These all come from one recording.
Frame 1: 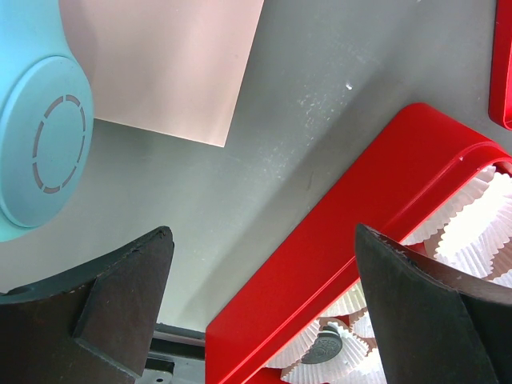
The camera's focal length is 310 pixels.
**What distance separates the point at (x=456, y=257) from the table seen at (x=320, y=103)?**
approximately 14 centimetres

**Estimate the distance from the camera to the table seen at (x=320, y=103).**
approximately 17 centimetres

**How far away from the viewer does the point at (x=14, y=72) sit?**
approximately 8 centimetres

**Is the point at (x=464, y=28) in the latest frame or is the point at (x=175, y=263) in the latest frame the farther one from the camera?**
the point at (x=175, y=263) in the latest frame

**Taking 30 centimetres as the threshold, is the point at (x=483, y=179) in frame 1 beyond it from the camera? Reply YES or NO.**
NO

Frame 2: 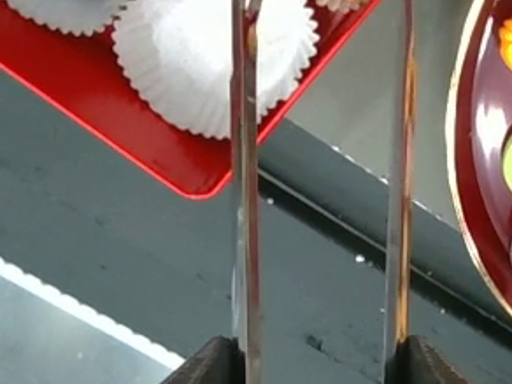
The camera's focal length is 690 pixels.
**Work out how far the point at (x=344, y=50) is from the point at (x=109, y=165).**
approximately 13 centimetres

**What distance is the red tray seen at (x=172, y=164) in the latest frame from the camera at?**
approximately 28 centimetres

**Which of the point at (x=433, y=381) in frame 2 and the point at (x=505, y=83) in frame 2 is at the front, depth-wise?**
the point at (x=433, y=381) in frame 2

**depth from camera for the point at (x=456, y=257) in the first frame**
approximately 21 centimetres

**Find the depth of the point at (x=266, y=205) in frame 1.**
approximately 20 centimetres

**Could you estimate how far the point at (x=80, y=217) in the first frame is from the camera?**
approximately 19 centimetres

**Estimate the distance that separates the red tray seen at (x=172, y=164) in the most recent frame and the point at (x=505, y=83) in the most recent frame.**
approximately 14 centimetres

